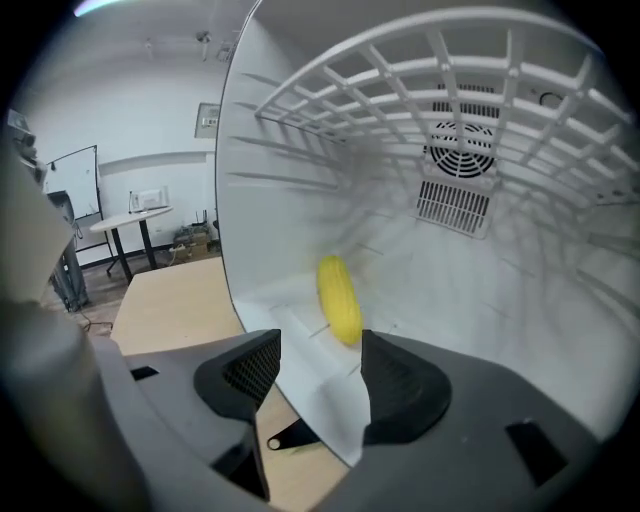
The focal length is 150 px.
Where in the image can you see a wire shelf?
[420, 91]

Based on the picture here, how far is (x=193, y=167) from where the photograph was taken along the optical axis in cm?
169.3

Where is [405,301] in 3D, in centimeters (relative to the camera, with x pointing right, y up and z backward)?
(13.4, -7.2, -21.9)

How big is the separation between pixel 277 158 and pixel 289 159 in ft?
0.057

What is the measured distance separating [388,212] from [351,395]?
0.794 ft

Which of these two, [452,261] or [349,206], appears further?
[349,206]

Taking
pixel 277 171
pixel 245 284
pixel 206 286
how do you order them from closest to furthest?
pixel 277 171 < pixel 245 284 < pixel 206 286

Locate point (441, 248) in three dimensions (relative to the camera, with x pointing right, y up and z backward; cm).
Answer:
(16.0, 1.0, -17.1)

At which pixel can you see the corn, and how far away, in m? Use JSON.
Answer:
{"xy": [340, 297], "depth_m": 0.193}

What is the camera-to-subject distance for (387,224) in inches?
8.81

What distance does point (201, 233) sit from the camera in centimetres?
195.1

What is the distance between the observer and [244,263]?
0.643ft

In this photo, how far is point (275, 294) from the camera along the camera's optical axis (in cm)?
23.4

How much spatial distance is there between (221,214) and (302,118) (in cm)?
15.2

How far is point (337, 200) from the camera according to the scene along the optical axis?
0.260m

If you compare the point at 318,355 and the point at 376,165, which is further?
the point at 376,165

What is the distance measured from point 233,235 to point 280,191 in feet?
0.276

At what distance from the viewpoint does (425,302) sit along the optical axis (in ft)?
0.642

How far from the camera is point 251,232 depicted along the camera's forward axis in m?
0.186
